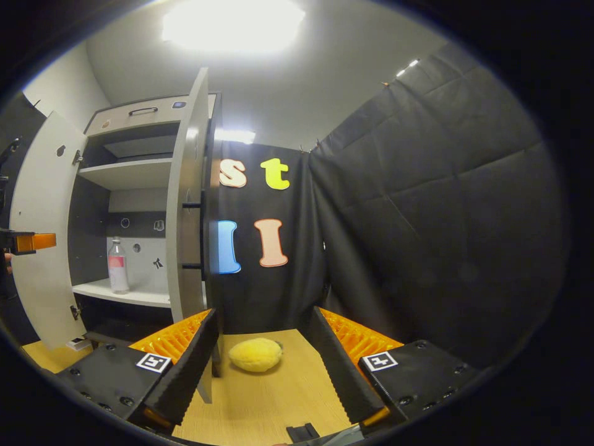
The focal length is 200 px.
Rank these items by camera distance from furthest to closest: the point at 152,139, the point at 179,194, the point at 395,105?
1. the point at 395,105
2. the point at 152,139
3. the point at 179,194

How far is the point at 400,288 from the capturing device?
66.3cm

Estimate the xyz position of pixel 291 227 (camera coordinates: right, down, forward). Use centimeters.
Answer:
(-2.9, 3.0, 113.2)

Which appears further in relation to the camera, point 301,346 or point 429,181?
point 301,346

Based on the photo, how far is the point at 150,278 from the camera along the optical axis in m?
0.66

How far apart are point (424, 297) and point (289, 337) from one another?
65.8 cm

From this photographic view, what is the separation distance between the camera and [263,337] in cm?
83.7

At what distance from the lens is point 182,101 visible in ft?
1.51

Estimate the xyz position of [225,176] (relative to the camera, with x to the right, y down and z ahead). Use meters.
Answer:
(-0.394, -0.298, 1.028)

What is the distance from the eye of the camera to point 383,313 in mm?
718

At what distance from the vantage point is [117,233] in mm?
608

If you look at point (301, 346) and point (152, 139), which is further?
point (301, 346)

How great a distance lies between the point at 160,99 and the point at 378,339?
2.759 ft

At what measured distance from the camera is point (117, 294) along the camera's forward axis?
36.9cm

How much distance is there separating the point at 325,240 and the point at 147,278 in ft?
3.12

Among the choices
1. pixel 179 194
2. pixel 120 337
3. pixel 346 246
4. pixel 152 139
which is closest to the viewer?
pixel 179 194

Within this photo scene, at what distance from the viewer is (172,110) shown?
445 mm

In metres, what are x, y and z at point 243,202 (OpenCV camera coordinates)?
(-0.290, -0.130, 1.043)

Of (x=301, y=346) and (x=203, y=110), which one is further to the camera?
(x=301, y=346)

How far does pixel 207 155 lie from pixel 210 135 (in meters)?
0.07

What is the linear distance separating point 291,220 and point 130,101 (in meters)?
1.07

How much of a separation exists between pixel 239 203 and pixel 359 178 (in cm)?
64.1

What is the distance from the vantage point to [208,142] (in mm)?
464
